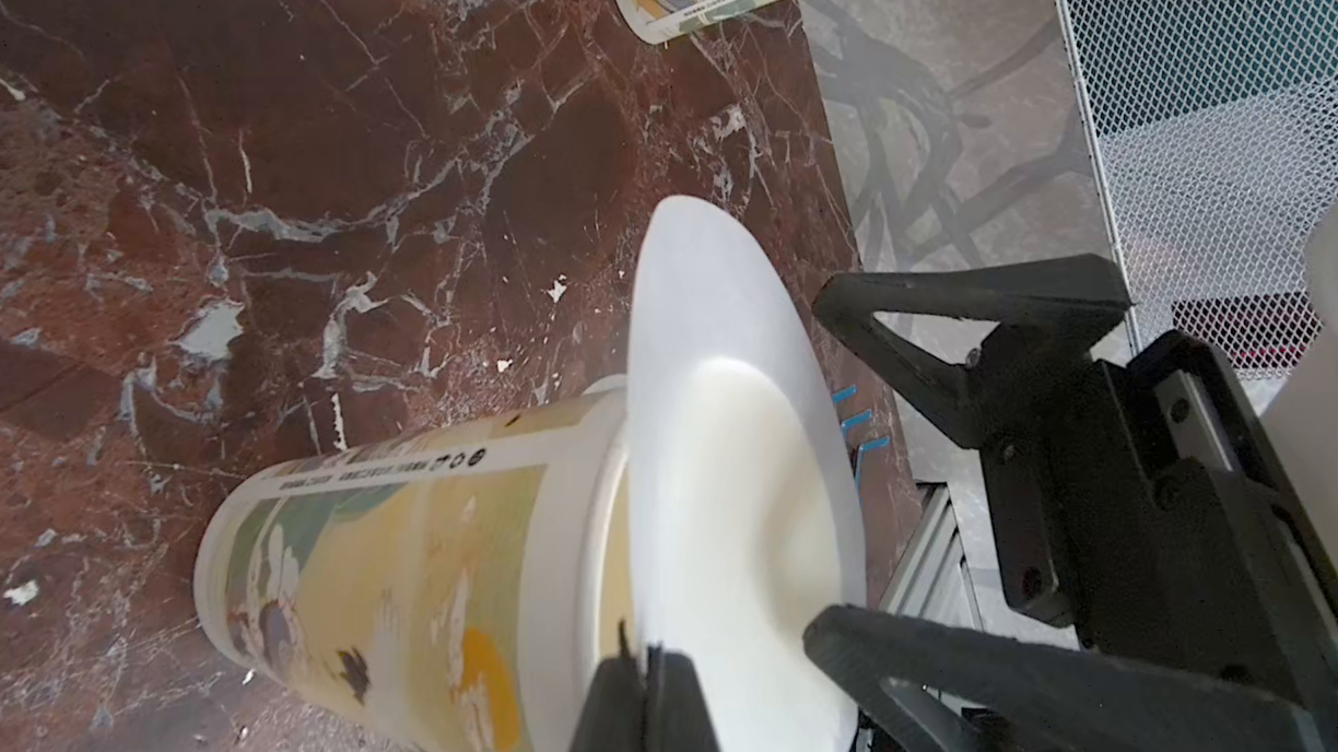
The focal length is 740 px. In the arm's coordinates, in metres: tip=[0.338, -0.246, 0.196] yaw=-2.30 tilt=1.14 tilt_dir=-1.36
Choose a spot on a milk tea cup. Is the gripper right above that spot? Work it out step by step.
Milk tea cup: pixel (396, 589)
Going straight down, the gripper lands at: (525, 678)
Error right in the image ≈ 0.008 m (as if seen from straight overhead; perspective puts the point's pixel left of the landing spot)
Error up in the image ≈ 0.011 m
Image right, in the arm's axes = (cos(yaw), sin(yaw)) = (cos(-2.30), sin(-2.30)) = (-0.666, -0.746)
Image up, in the arm's axes = (-sin(yaw), cos(yaw)) = (0.746, -0.666)
Move = error right · image right + error up · image up = 0.008 · (-0.666, -0.746) + 0.011 · (0.746, -0.666) = (0.003, -0.013) m
Target = tip + move = (0.338, -0.246) + (0.003, -0.013) = (0.341, -0.259) m
Distance to move = √(0.003² + (-0.013)²) = 0.013 m
Lined up (within 0.02 m)? 0.013 < 0.02, so yes
